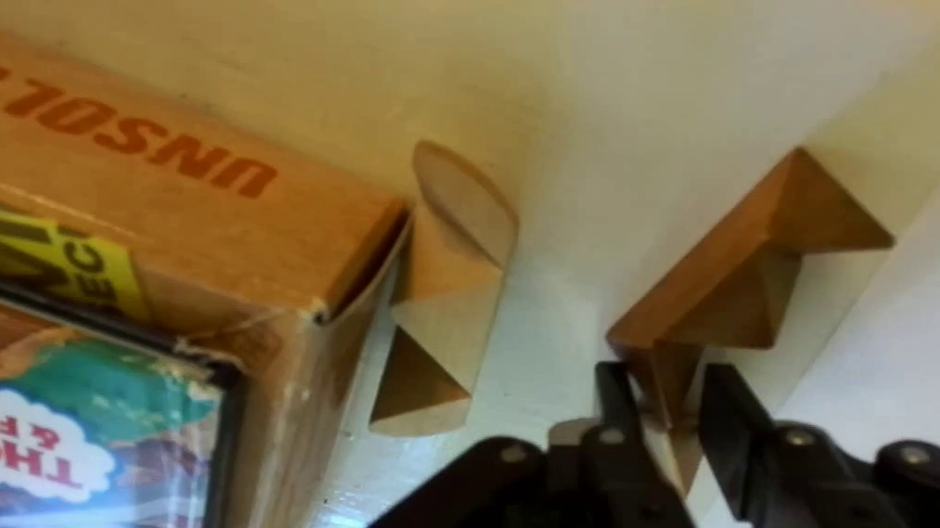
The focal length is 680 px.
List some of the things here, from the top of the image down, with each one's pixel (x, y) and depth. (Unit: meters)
small wooden block: [450, 279], 0.143 m
small wooden block: [734, 289], 0.144 m

